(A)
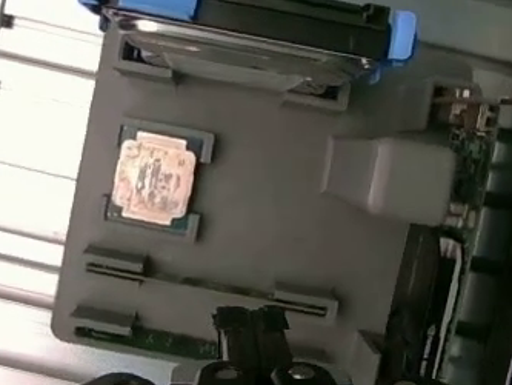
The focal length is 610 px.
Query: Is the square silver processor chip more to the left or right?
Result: left
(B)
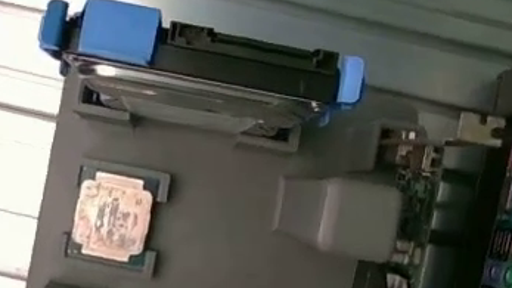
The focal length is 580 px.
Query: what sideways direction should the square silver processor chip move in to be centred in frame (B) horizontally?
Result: right
